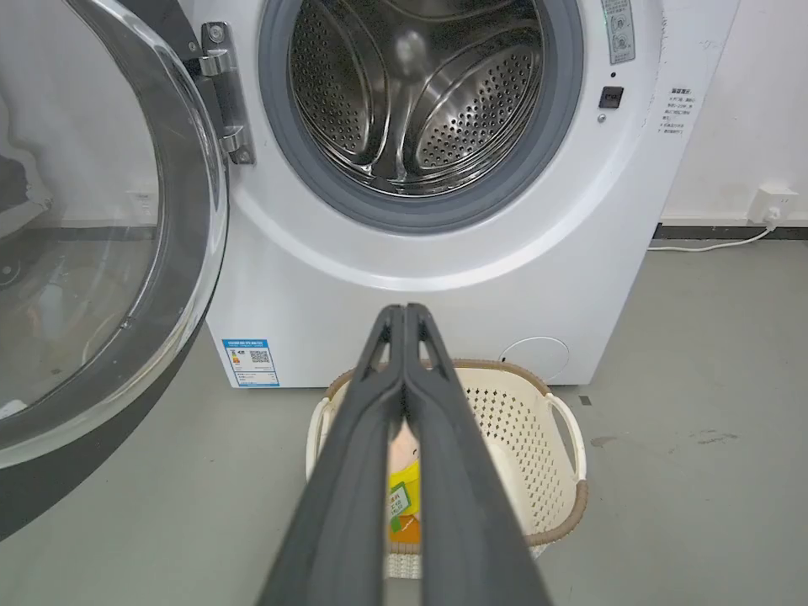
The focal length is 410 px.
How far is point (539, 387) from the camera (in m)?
0.540
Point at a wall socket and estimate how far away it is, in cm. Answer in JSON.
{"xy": [775, 199], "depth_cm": 104.3}
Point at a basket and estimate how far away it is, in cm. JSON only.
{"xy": [513, 402], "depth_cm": 58.1}
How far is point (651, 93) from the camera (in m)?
0.424
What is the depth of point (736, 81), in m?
0.900
